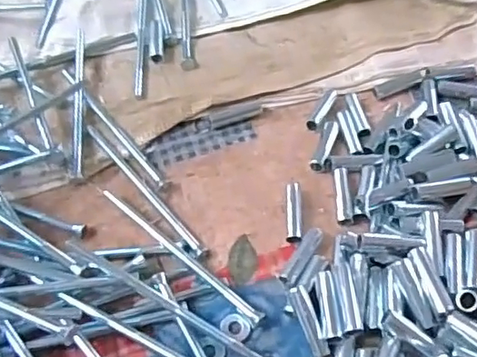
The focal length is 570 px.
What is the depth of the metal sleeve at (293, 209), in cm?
39.8
